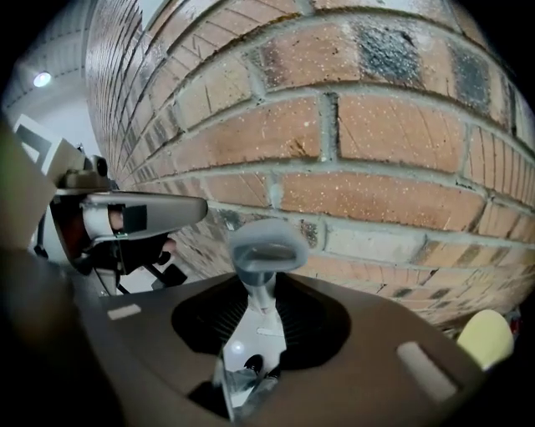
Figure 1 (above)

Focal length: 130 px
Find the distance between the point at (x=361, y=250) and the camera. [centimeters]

12.8 centimeters.

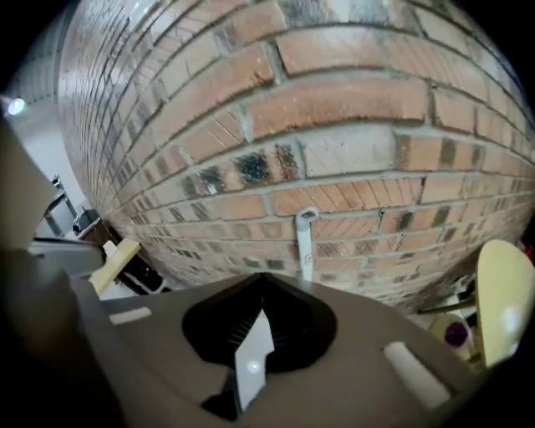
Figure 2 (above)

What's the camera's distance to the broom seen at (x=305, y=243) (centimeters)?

20.5 centimeters.

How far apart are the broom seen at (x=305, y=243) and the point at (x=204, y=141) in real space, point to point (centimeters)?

22.9 centimeters.

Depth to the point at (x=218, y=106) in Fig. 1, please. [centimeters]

10.1 centimeters.

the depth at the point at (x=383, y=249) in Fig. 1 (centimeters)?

11.3 centimeters.

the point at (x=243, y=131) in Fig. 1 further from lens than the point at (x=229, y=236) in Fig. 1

No.

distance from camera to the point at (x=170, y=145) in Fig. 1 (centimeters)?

16.8 centimeters.

